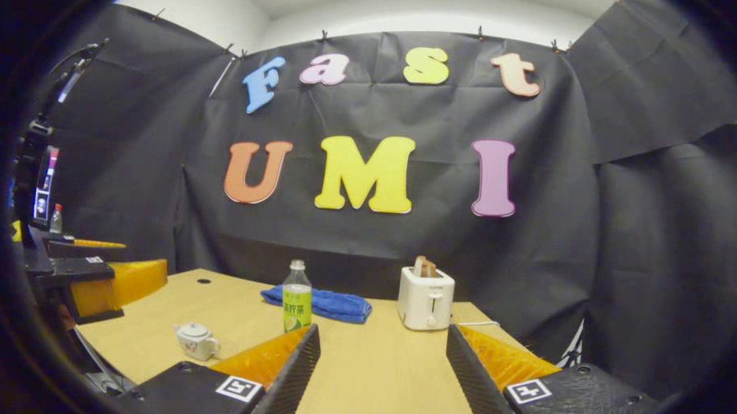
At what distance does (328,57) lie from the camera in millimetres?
1091

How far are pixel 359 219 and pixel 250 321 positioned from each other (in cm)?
52.8

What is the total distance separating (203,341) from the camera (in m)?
0.320

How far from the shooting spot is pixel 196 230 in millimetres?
1084

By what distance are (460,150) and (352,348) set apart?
76.9cm

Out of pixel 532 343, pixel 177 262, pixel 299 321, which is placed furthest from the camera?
pixel 177 262

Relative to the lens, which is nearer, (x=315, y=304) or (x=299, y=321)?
(x=299, y=321)

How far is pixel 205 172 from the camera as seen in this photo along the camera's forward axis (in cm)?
111.4

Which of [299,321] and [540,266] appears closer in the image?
[299,321]

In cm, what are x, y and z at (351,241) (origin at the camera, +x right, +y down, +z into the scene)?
(-6.0, 13.7, 89.0)

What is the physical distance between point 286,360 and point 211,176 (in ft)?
4.210

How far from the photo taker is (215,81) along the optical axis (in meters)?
1.243

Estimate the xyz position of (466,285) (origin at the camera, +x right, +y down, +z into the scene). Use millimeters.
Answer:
(333, 304, 789)

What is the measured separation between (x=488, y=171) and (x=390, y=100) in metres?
0.507

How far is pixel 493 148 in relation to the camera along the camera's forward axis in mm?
783

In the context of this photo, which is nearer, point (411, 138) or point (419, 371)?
point (419, 371)

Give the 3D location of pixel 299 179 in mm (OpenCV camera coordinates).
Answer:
(-278, -123, 989)

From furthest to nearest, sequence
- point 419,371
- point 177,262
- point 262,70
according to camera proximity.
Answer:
point 262,70
point 177,262
point 419,371

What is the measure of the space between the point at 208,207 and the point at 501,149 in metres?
1.287

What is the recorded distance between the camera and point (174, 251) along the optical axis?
3.398 ft

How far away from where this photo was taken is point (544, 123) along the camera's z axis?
731 mm

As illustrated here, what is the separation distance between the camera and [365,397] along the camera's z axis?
0.979ft

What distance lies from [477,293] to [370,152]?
689 mm
